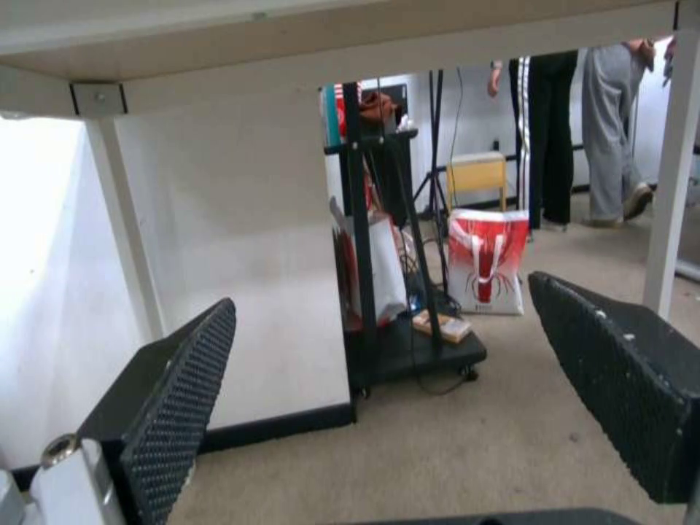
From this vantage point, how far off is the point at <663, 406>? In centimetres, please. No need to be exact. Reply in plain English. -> Looking through the camera, the point at <663, 406> is about 7 cm away.
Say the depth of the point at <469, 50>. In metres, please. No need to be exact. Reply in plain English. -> The point at <469, 50> appears at a camera distance of 0.71 m.
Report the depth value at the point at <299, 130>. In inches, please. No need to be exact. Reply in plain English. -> The point at <299, 130> is at a depth of 33 in.
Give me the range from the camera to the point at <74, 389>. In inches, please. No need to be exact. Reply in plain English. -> The distance between the lens and the point at <74, 389> is 36 in.
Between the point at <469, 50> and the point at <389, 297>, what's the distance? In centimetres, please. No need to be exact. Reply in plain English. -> The real-world distance between the point at <469, 50> and the point at <389, 297> is approximately 61 cm.
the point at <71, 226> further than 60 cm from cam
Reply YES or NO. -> YES
